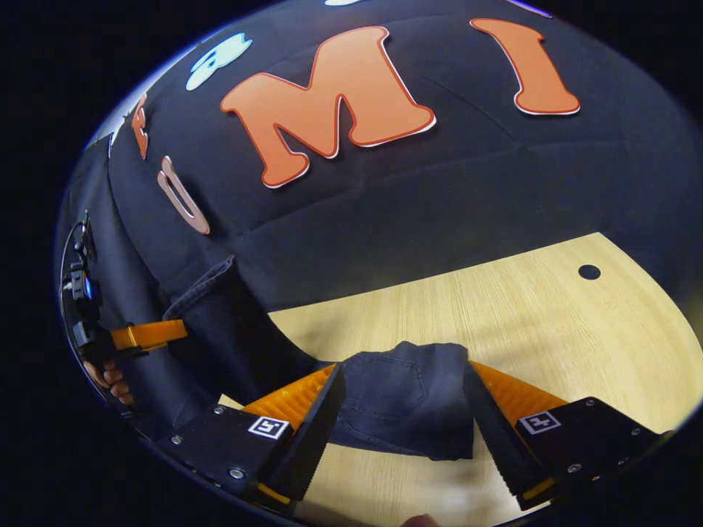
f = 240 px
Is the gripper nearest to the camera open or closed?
The gripper is open.

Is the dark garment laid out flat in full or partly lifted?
Partly lifted

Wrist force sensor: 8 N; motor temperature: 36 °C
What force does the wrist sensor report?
8 N

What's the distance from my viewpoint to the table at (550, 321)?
29.8 cm

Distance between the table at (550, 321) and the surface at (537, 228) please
26.0 cm

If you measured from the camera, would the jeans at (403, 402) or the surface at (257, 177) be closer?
the jeans at (403, 402)

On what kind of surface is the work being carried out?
A light wooden tabletop

